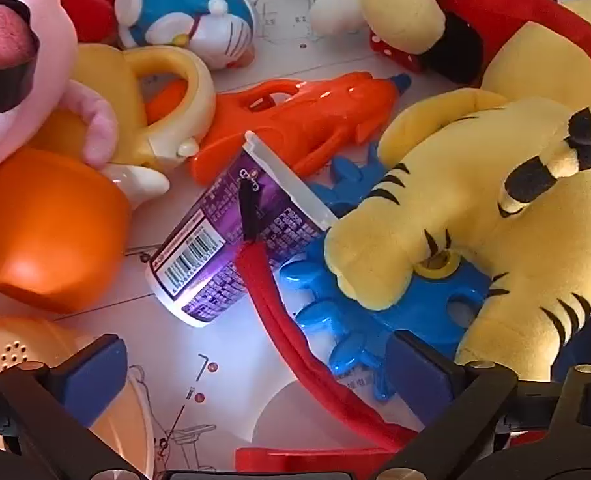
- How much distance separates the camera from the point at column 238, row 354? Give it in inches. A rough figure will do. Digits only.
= 8
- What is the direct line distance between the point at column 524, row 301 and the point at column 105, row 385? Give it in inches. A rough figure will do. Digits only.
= 5
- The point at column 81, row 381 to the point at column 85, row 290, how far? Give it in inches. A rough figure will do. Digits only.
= 3
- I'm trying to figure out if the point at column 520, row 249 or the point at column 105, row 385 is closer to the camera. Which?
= point at column 105, row 385
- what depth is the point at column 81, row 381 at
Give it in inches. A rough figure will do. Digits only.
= 4
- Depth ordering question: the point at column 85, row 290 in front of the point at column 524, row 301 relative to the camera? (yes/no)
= no
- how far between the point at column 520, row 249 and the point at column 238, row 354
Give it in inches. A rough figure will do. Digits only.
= 5
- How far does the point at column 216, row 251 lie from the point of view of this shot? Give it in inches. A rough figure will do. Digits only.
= 7
